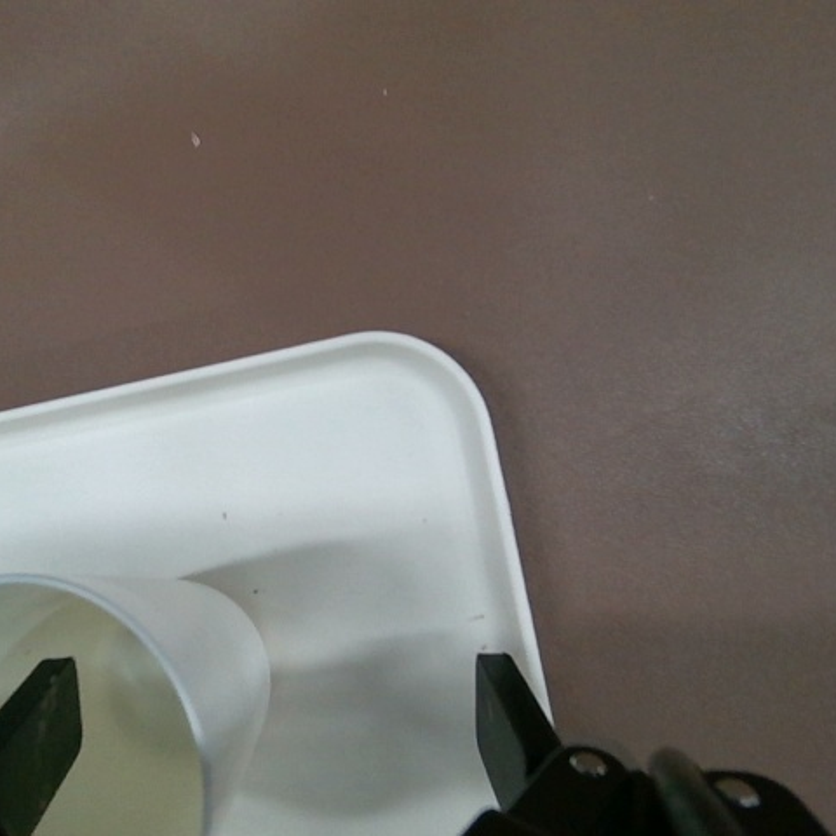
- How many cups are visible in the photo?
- There is one cup.
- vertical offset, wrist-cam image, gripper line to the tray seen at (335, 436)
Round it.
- 5 centimeters up
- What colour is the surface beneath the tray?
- Brown
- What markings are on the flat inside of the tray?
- A few small dark specks
